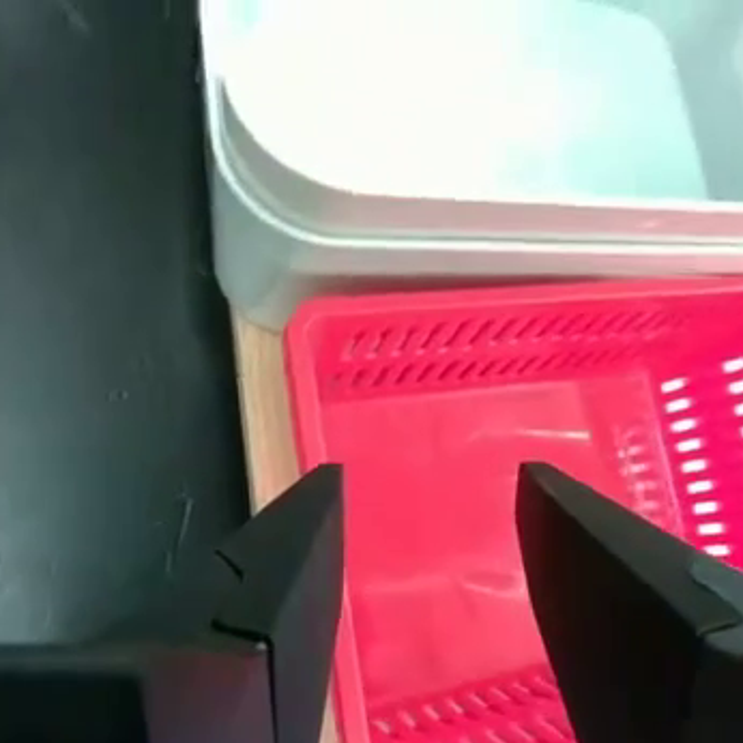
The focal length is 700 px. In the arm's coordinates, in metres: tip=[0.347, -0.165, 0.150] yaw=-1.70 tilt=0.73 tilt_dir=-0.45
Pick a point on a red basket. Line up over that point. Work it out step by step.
Red basket: pixel (452, 505)
Where the gripper would land: (289, 573)
Error right in the image ~ 0.047 m
Error up in the image ~ 0.020 m
Image right, in the arm's axes = (cos(yaw), sin(yaw)) = (cos(-1.70), sin(-1.70)) = (-0.129, -0.992)
Image up, in the arm's axes = (-sin(yaw), cos(yaw)) = (0.992, -0.129)
Move = error right * image right + error up * image up = 0.047 * (-0.129, -0.992) + 0.020 * (0.992, -0.129) = (0.014, -0.049) m
New position = tip + move = (0.347, -0.165) + (0.014, -0.049) = (0.361, -0.214) m
Length of the move = sqrt(0.014**2 + (-0.049)**2) = 0.051 m
Already lined up (within 0.02 m)? 0.051 >= 0.02, so no
